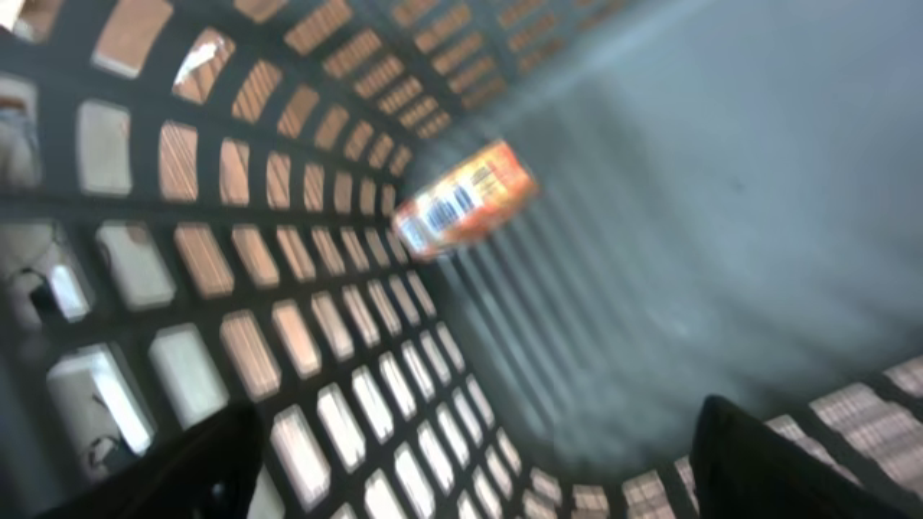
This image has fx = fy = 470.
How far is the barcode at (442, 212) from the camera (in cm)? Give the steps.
Physical span ~ 2.6 cm
Endpoints: (428, 223), (468, 193)
Span in pixels = sqrt((468 - 428)**2 + (223 - 193)**2) = 50 px
Depth = focal length * physical span / span in pixels = 470 * 2.6 / 50 = 24.4 cm
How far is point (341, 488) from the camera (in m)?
0.157
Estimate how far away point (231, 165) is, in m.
0.178
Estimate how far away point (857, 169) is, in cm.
24.1
